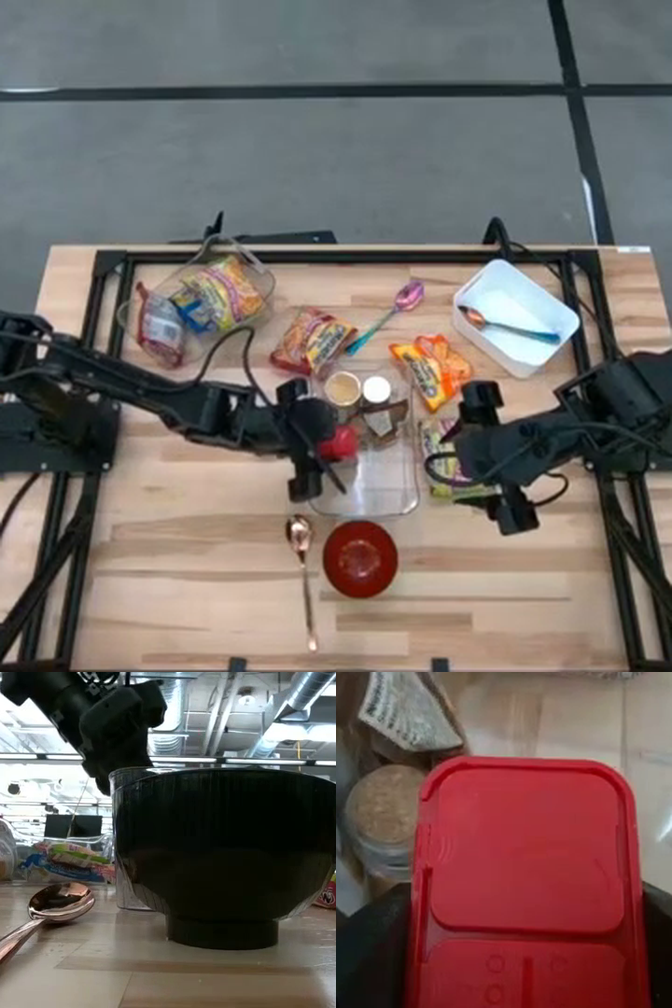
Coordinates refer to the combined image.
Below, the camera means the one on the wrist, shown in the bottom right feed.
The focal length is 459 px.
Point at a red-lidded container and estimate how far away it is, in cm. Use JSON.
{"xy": [528, 911], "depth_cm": 8.9}
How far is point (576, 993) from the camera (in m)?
0.084
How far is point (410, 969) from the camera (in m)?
0.088
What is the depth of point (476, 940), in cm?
8.7
